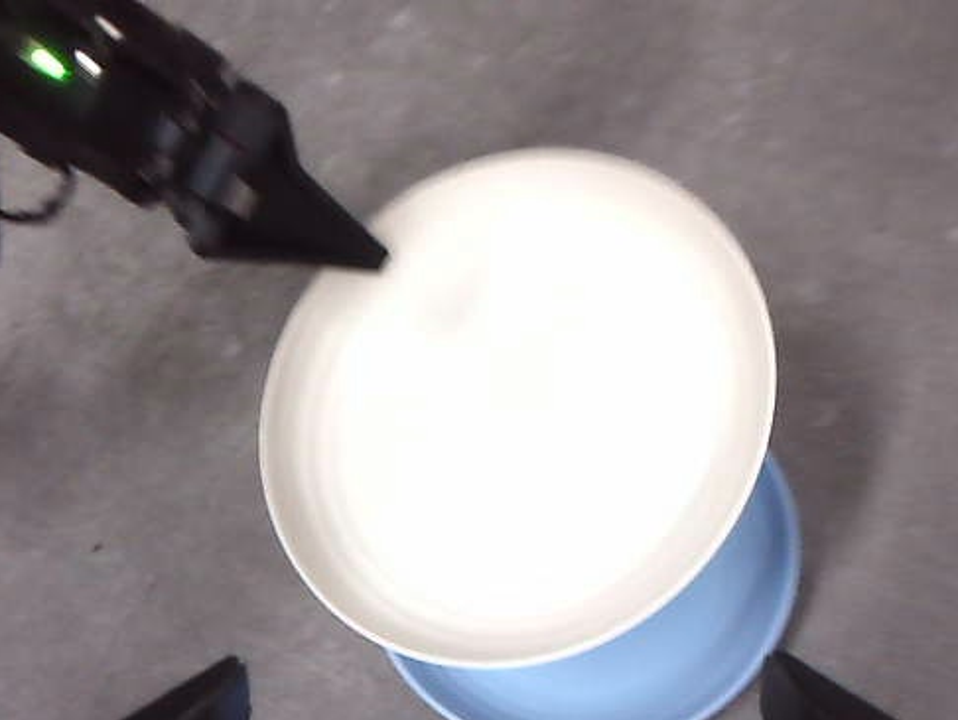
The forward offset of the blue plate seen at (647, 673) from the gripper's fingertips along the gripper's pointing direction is 0.231 metres.
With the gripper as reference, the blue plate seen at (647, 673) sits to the right.
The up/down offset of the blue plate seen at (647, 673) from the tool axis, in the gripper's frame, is 0.155 metres down.
